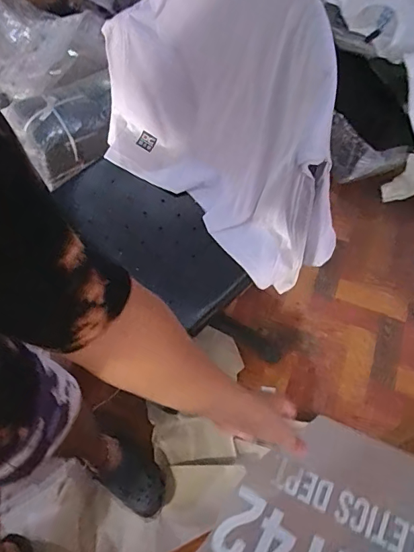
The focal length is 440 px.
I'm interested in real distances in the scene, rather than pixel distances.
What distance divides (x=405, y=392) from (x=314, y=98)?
3.225 feet

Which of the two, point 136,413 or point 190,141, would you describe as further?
point 136,413

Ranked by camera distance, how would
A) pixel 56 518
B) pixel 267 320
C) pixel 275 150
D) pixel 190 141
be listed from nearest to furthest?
pixel 275 150
pixel 190 141
pixel 56 518
pixel 267 320

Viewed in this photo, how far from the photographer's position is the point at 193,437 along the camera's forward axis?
118.5cm

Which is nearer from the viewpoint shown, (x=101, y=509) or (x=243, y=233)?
(x=243, y=233)

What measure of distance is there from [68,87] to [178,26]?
0.692m

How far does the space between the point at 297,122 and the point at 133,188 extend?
1.316 feet

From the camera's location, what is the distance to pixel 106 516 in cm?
111.4

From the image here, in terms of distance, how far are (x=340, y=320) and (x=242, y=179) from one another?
2.211 feet

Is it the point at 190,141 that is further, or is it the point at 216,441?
the point at 216,441

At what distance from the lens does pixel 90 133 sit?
136.7cm

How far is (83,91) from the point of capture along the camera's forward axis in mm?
1393

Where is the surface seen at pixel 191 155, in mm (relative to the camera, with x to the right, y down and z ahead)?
(-34, -262, 948)

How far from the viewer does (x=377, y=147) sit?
1.408 metres

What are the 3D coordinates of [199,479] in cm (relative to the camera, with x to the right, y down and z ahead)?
(-2.0, 51.1, 114.0)

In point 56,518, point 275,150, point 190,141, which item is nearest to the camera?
point 275,150

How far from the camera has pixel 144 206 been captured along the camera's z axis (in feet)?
3.171

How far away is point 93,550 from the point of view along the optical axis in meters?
1.077

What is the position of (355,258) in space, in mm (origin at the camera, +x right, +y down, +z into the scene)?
(482, -59, 1440)

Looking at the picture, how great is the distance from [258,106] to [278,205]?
191 mm

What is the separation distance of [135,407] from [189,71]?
33.77 inches

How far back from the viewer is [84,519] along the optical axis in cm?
111.4

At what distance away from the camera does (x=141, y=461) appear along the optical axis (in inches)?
45.18
